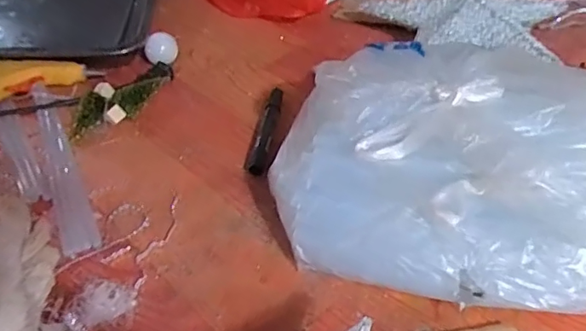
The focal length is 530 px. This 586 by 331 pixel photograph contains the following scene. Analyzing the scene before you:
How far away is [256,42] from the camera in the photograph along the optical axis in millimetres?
685

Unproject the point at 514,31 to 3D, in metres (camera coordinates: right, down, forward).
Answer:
(0.251, -0.151, 0.599)

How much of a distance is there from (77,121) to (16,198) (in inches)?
4.14

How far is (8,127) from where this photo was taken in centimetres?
51.1

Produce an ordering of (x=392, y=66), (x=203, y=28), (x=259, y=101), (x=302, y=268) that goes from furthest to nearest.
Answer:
(x=203, y=28), (x=259, y=101), (x=392, y=66), (x=302, y=268)

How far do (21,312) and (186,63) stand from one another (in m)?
0.36

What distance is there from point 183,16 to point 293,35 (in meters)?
0.16

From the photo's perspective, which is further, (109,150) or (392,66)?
(109,150)

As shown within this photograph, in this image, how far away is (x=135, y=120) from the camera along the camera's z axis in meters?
0.55

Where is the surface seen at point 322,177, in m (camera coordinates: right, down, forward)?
(0.022, 0.009, 0.401)

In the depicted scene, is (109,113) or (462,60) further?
(109,113)

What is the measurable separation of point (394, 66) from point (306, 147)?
11.3 cm

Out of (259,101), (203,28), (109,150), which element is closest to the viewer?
(109,150)

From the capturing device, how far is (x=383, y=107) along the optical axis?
414 mm

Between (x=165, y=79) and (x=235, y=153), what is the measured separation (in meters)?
0.15

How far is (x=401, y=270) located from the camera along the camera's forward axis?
0.37m

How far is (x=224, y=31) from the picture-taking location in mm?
703

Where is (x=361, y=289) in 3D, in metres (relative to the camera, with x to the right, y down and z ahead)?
(0.051, 0.092, 0.392)

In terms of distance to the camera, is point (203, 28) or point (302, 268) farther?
point (203, 28)

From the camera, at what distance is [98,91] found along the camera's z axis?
21.49 inches

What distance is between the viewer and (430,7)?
646 millimetres

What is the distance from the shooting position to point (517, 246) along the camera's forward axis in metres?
0.35

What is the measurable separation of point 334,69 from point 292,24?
0.29 m
